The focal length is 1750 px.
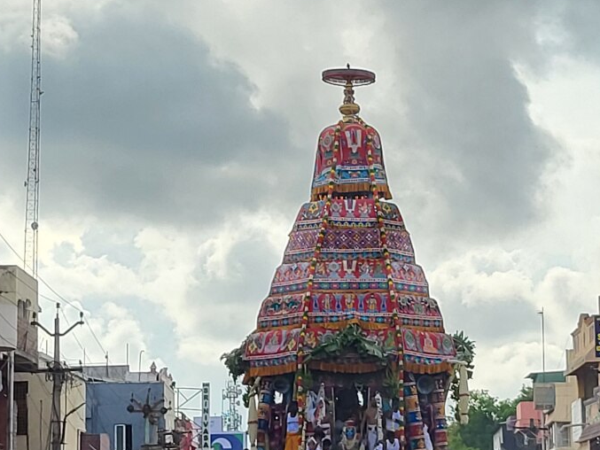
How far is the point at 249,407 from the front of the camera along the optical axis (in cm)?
4753

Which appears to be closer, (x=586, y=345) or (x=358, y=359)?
(x=358, y=359)

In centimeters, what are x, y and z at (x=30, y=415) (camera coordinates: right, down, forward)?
(-964, 681, 6292)

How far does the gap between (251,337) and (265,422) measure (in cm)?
227

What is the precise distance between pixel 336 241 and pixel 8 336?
11.3m

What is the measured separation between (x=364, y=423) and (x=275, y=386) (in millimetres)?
2619

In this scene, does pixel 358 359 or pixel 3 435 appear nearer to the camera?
pixel 358 359

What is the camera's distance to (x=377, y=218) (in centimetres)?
4693

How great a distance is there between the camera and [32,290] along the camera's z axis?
193 feet

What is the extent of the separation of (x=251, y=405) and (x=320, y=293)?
3.95 meters

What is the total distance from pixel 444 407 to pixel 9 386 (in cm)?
1264

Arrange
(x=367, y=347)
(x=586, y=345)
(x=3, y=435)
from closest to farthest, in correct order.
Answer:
(x=367, y=347) → (x=3, y=435) → (x=586, y=345)

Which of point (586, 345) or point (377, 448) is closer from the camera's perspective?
point (377, 448)

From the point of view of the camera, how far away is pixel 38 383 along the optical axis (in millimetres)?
63731

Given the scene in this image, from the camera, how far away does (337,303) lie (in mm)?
45760

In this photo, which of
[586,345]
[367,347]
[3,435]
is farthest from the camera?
[586,345]

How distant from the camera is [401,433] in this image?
45097 mm

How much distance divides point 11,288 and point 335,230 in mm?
13893

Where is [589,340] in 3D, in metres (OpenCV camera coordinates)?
(12.89, 5.15, 77.51)

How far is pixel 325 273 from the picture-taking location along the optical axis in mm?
46180

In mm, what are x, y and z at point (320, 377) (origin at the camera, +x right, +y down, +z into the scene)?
(527, 3953, 45229)

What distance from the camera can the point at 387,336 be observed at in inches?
1781

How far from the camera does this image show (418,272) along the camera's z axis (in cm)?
4733
